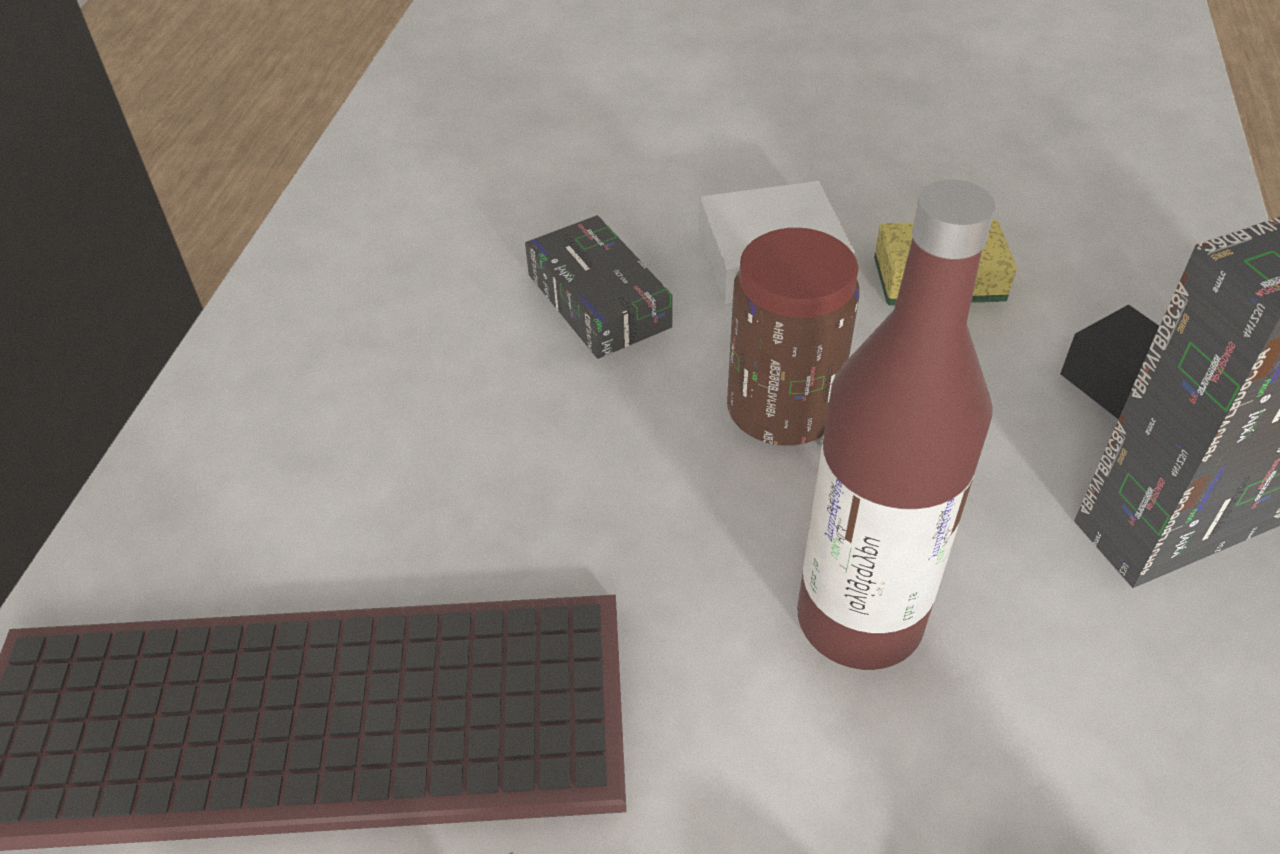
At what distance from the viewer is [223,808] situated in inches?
22.93

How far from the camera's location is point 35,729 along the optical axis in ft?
2.01

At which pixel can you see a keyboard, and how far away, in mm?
[310,722], 613 mm

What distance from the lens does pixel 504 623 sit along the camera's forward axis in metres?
0.66

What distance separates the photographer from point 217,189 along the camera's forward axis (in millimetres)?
2569

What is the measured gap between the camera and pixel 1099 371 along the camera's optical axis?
768 mm

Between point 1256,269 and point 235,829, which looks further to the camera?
point 235,829

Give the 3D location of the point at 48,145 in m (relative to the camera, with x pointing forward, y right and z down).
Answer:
(1.493, -0.786, -0.374)

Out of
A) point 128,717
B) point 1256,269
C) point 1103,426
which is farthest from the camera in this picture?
point 1103,426

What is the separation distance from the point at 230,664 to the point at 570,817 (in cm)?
21.3

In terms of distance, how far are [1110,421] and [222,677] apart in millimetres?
594

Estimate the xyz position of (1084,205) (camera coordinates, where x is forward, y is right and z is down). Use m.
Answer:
(0.935, 0.370, -0.184)

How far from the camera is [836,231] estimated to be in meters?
0.86

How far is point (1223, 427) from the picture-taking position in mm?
574

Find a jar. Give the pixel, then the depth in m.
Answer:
[790, 333], 0.680 m

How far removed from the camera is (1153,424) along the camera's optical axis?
61.8cm

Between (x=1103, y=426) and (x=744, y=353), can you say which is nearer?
(x=744, y=353)

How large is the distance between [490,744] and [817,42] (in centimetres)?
80.0

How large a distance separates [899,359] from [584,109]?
0.63 meters
